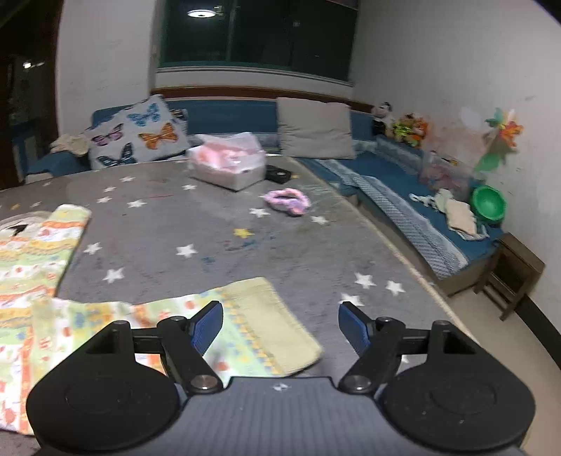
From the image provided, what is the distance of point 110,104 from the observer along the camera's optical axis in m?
1.40

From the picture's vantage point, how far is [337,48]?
7.327 feet

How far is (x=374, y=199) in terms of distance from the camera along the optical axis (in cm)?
128.8

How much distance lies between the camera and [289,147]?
1743mm

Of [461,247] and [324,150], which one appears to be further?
[324,150]

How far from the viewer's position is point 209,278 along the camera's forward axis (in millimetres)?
249

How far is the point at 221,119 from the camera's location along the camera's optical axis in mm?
1634

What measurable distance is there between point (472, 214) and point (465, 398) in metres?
1.46

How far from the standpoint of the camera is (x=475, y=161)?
1.31 metres

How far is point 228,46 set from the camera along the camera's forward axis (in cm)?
195.5

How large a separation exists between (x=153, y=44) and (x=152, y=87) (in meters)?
0.37

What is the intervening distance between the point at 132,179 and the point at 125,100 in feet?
5.25

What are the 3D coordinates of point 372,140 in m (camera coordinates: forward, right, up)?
(2.007, 0.783, 0.876)

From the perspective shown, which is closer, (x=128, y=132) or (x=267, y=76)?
(x=128, y=132)

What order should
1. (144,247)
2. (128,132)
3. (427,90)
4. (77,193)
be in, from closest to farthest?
1. (144,247)
2. (77,193)
3. (128,132)
4. (427,90)

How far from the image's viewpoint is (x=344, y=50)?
2.26 metres

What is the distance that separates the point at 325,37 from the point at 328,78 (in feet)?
1.66

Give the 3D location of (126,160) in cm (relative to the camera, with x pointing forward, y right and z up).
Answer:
(120.9, -84.9, 45.7)

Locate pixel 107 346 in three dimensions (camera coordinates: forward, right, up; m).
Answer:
(0.070, -0.059, -0.035)

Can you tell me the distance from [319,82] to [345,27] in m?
0.82

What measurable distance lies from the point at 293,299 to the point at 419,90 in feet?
7.19

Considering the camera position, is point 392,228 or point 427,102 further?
point 427,102

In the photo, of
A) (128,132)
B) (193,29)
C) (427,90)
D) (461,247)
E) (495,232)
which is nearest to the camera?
(461,247)
